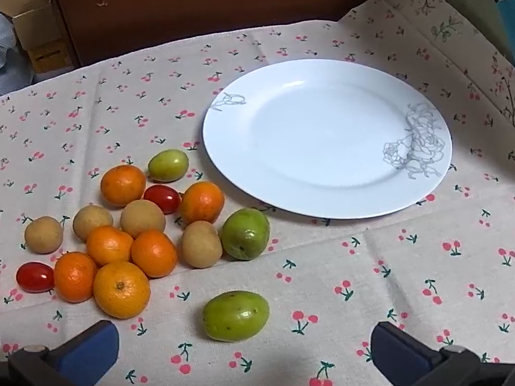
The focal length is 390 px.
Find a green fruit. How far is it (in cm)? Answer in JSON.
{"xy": [233, 316], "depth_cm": 20.0}
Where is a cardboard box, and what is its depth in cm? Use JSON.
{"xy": [25, 1], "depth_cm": 56.9}
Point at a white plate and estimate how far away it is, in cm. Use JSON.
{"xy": [317, 138], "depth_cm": 30.8}
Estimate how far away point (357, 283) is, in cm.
22.7
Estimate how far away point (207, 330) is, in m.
0.206
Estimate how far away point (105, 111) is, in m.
0.363
